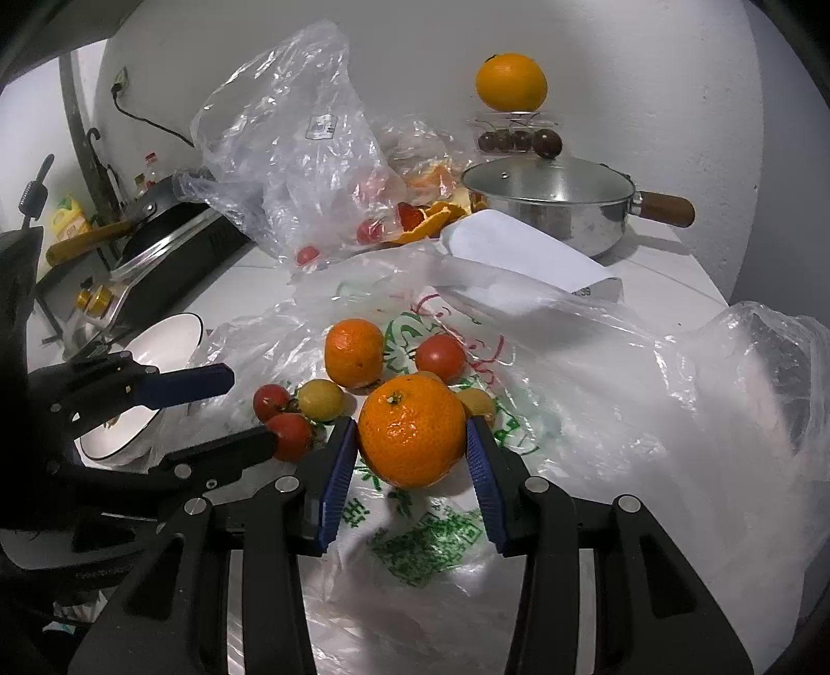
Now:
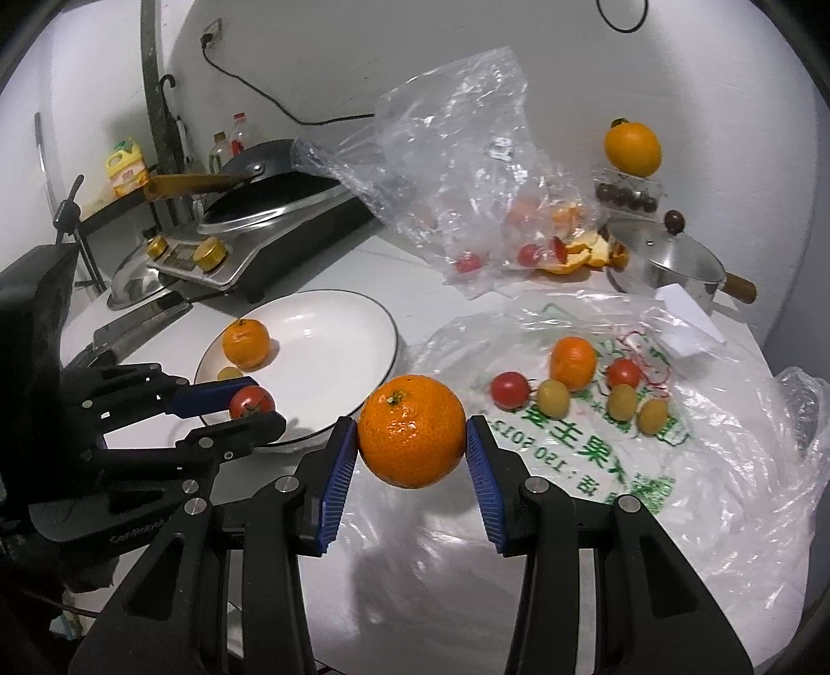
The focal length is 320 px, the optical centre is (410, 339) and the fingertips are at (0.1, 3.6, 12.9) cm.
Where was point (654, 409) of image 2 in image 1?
[473, 402]
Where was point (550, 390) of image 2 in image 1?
[308, 391]
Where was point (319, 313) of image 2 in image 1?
[164, 340]
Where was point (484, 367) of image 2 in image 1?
[269, 373]
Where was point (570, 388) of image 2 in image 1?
[346, 384]
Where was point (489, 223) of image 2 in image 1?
[316, 208]
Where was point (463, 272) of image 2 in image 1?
[301, 266]
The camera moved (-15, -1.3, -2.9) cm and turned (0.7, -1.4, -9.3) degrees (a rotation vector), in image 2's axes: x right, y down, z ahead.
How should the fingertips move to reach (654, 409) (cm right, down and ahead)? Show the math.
Same point in image 1: (473, 402)
Lens distortion: too large to triangulate
Depth by eye ≈ 17.3 cm
Right of the camera ≈ 17.2 cm
Down from the camera ≈ 5.0 cm
From the fingertips = (right, down, depth) − fingertips = (17.2, 5.0, 17.3) − (0.1, 3.6, 12.9) = (17.1, 1.4, 4.4) cm
Between the fingers? no
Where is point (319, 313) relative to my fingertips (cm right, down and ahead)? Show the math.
Same point in image 1: (164, 340)
Lens distortion: too large to triangulate
Depth by eye ≈ 30.0 cm
Right of the camera ≈ -8.8 cm
Down from the camera ≈ -2.5 cm
From the fingertips = (right, down, depth) − fingertips = (-8.8, -2.5, 30.0) − (0.1, 3.6, 12.9) = (-8.9, -6.1, 17.1) cm
Between the fingers? no
